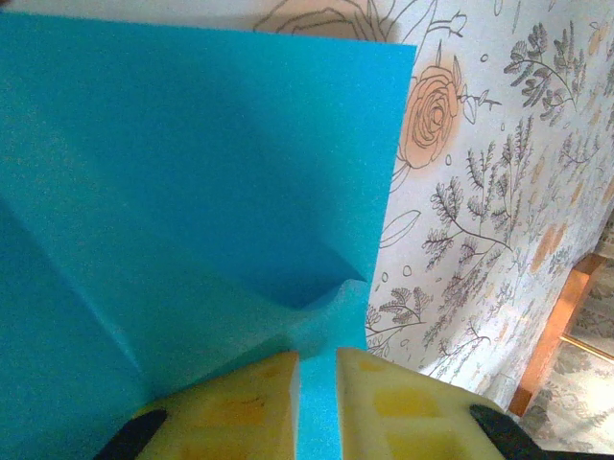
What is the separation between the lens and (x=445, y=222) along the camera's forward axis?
129 mm

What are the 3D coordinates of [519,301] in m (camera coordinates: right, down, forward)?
(0.156, 0.053, 0.277)

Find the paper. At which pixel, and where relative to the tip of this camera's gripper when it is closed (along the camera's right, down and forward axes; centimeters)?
[201,192], offset (-1.9, -4.0, -3.5)

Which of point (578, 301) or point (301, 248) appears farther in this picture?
point (578, 301)

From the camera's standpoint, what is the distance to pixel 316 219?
0.079 meters

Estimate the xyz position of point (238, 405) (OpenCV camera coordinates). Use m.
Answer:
(-0.013, 0.032, 0.068)

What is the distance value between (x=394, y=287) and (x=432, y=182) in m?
0.035

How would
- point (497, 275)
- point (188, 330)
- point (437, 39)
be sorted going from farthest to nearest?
point (497, 275) > point (437, 39) > point (188, 330)

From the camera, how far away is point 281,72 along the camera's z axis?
0.058 m

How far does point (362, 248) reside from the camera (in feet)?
0.305

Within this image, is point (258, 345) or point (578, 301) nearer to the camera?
point (258, 345)

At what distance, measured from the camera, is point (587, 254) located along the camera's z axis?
1.619 ft

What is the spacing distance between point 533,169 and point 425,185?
4.12 inches

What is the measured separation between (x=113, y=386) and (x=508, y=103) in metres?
0.142

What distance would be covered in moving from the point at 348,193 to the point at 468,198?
73mm

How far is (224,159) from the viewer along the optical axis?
0.059m

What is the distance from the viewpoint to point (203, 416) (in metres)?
0.065

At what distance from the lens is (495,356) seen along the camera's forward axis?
28.9 centimetres
